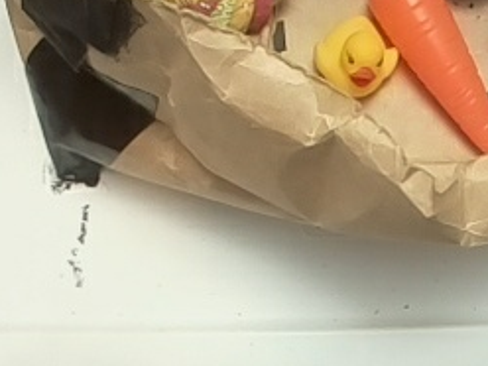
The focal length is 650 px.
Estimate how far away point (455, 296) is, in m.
0.280
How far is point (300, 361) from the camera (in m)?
0.279
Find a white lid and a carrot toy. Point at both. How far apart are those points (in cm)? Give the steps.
White lid: pixel (353, 304), depth ~ 28.0 cm
Carrot toy: pixel (437, 54), depth ~ 26.7 cm
Difference across the image ~ 11.0 cm
Depth difference = 28.0 - 26.7 = 1.3 cm
Total distance = sqrt(difference across the image**2 + depth difference**2) = sqrt(11.0**2 + 1.3**2) = 11.1 cm
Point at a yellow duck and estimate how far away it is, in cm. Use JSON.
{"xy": [359, 56], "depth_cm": 26.1}
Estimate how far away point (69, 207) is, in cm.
28.4
